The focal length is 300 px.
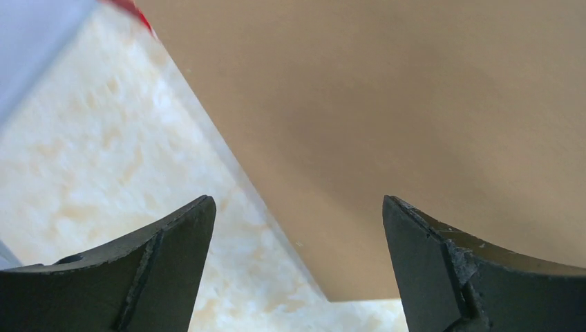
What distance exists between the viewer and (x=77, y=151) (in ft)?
1.296

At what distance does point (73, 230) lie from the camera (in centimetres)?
38.9

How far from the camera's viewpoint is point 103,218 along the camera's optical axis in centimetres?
38.4

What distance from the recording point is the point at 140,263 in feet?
0.264

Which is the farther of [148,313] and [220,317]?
[220,317]

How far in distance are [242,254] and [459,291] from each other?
12.21 inches

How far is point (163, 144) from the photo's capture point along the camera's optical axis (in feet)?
1.247

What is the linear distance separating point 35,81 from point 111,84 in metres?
0.116

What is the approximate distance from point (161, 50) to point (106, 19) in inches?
3.75

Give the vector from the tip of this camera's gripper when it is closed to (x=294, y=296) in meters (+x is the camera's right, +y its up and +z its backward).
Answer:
(-0.005, -0.134, -0.201)

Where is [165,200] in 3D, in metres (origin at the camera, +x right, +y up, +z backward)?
(-0.167, -0.044, -0.376)

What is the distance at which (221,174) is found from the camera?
36.9 centimetres

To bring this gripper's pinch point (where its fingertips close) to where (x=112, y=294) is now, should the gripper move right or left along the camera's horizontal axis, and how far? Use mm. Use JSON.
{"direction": "left", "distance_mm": 43}

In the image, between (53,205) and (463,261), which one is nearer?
(463,261)

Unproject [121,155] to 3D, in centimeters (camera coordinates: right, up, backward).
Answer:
(-23.0, 1.4, -38.7)

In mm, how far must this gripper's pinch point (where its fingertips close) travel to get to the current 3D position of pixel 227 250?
245

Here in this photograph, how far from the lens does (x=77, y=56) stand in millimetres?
403

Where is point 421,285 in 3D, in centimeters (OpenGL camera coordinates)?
(4.3, -4.1, -10.3)

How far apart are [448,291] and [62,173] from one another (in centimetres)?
47.6

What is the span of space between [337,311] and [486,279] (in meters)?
0.309

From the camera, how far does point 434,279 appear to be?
0.094 meters

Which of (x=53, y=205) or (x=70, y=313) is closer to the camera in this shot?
(x=70, y=313)

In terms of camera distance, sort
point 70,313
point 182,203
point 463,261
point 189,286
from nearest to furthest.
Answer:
point 70,313, point 463,261, point 189,286, point 182,203

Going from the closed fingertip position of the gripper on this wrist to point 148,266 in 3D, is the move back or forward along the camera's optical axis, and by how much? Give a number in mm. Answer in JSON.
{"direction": "back", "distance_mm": 64}

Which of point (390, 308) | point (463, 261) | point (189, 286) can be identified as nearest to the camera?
point (463, 261)

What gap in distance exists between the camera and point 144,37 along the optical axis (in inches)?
15.44

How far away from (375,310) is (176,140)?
0.315 meters
